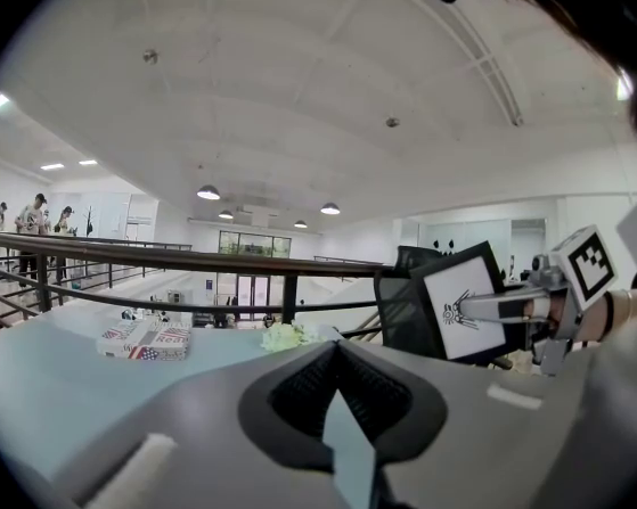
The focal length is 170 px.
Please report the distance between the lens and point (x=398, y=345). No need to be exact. about 72 centimetres
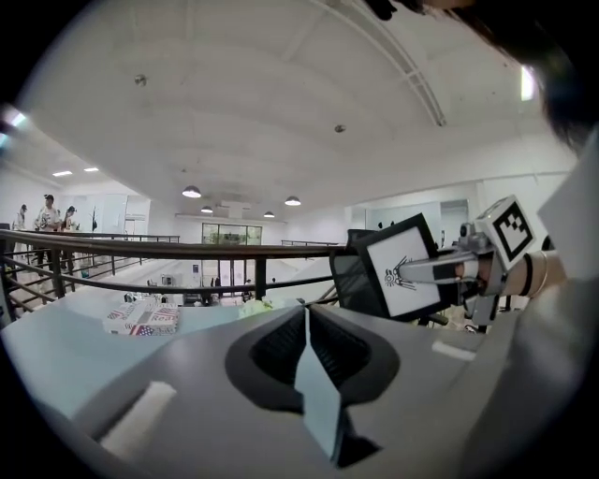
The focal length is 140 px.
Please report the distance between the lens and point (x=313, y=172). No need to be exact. about 453 centimetres
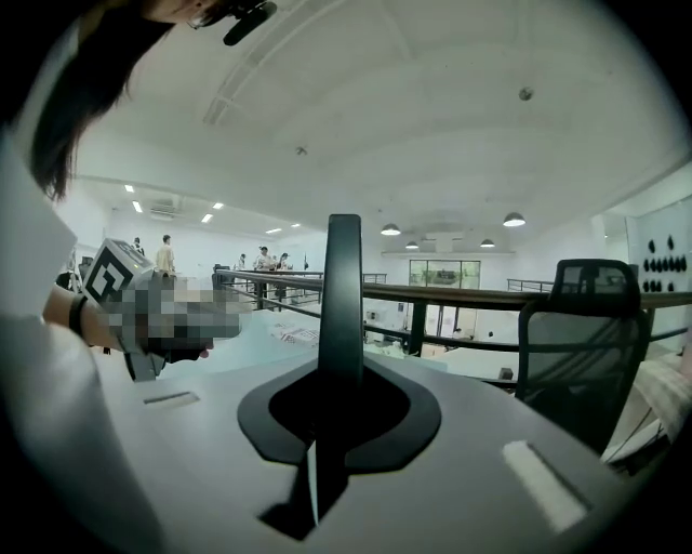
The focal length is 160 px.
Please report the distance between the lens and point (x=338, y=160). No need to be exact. about 280 centimetres
